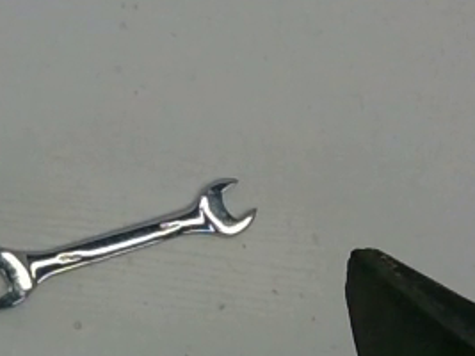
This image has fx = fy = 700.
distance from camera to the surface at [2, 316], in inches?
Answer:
14.0 inches
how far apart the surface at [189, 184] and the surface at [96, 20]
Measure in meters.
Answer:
0.116 meters
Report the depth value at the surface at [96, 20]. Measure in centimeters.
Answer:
42.1 centimeters
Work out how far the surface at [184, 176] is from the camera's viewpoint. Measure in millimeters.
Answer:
418 millimeters
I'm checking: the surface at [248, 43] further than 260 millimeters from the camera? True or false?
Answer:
true
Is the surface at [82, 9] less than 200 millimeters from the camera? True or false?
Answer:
false
